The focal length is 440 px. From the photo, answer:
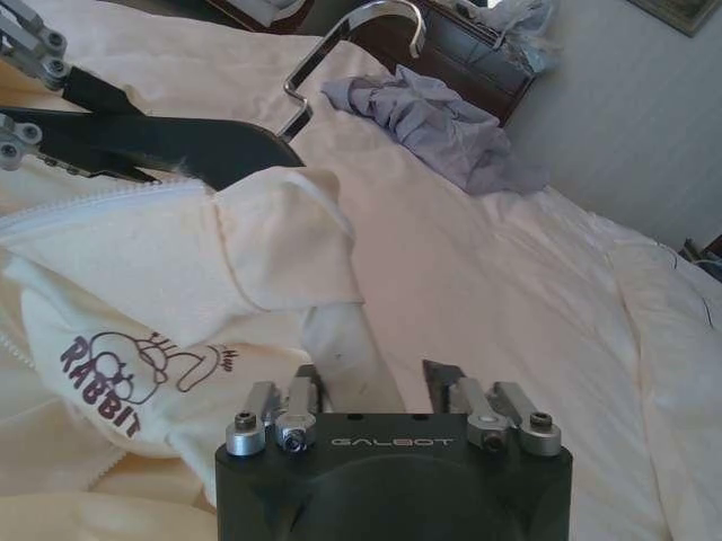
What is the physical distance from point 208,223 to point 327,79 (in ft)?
3.276

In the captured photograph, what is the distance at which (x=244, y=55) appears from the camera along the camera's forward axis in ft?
2.908

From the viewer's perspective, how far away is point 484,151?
3.391 ft

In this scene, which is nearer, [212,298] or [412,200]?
[212,298]

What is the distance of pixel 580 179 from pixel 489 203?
100.40 inches

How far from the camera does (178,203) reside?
179 millimetres

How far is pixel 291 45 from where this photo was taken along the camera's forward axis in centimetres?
115.3

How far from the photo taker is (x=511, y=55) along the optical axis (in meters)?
2.520

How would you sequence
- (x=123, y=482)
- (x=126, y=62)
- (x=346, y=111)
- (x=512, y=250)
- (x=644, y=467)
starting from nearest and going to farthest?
(x=123, y=482) → (x=644, y=467) → (x=126, y=62) → (x=512, y=250) → (x=346, y=111)

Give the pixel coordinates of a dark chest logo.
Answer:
(135, 378)

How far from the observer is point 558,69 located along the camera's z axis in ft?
9.467

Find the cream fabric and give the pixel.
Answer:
[343,338]

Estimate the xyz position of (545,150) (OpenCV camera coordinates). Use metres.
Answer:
(1.339, -0.869, 3.105)

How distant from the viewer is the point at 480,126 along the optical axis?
1.022 metres

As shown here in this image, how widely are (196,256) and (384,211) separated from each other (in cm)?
47.0

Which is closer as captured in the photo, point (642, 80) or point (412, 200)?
point (412, 200)

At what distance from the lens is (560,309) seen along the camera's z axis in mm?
644

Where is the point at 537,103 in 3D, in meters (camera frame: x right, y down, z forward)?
(1.247, -1.169, 3.012)

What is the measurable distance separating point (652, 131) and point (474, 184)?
2605 mm
